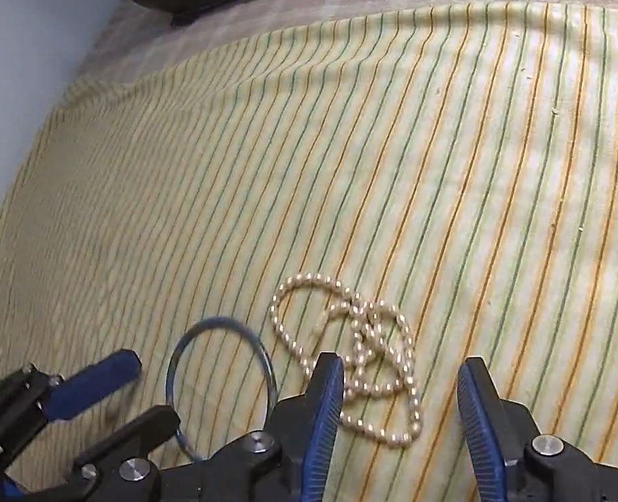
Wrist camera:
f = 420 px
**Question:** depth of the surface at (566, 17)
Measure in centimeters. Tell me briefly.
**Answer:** I'd say 13.8 cm.

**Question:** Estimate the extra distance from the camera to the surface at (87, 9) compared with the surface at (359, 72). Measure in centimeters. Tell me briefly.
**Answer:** Something like 23.9 cm.

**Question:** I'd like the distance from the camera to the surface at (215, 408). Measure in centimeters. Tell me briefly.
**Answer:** I'd estimate 17.4 cm.

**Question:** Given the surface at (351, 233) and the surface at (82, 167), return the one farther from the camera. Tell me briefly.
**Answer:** It would be the surface at (82, 167).

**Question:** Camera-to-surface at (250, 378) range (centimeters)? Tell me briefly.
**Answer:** Maybe 16.8 cm.

